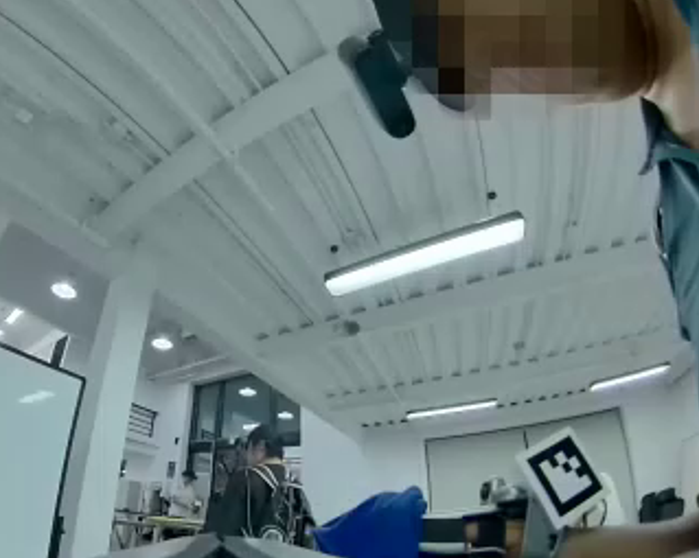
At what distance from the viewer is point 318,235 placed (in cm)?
240.5

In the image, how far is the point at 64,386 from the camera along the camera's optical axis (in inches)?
19.29

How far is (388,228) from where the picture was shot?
7.826ft

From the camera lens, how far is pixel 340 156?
6.495 feet

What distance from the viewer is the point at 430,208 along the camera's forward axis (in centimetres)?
226.0

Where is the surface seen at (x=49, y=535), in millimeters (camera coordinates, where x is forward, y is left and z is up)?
(341, 579, -508)

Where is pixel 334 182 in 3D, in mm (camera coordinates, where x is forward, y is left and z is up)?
(2114, 76, 583)

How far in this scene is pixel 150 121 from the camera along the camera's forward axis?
1.406 meters

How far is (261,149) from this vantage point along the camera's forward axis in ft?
6.257

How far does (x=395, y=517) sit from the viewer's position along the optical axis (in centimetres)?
22.6

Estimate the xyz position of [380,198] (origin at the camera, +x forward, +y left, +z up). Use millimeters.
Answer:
(2208, -196, 499)

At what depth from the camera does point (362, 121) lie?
183.3 centimetres
